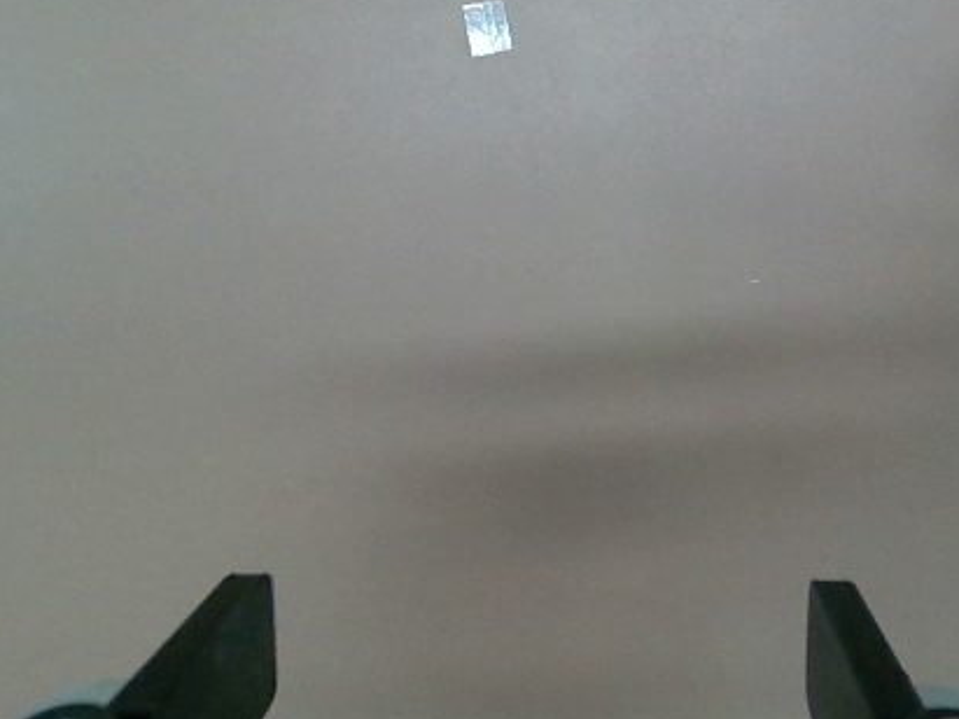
Question: how far the small white square scrap from gripper fingers
Answer: 16.4 inches.

